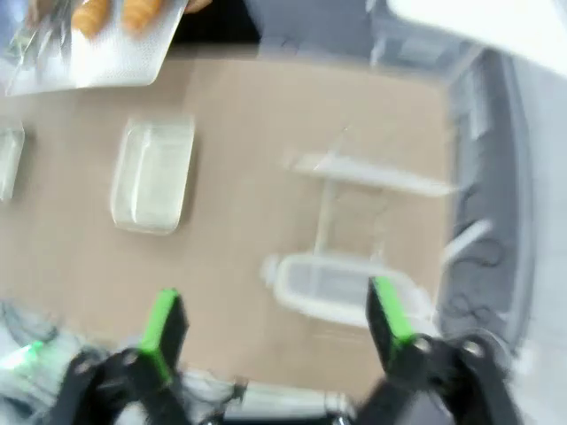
(1) Is distance camera to pixel (185, 228) smaller than 40 inches? Write 1 for yes and 0 for no.
Solution: 1
(2) Depth check: is the croissants near (89, 13) in front of pixel (86, 103) from the camera's point of view? Write 1 for yes and 0 for no.
Solution: 1
(3) distance camera pixel (521, 321)
Give it in inches.
Solution: I'd say 49.6 inches.
(4) Quick one: depth of the container near (152, 173) (inches)?
Solution: Maybe 21.0 inches.
(5) Could you estimate how far pixel (47, 202) is from the camera (inches)?
Solution: 21.2 inches.
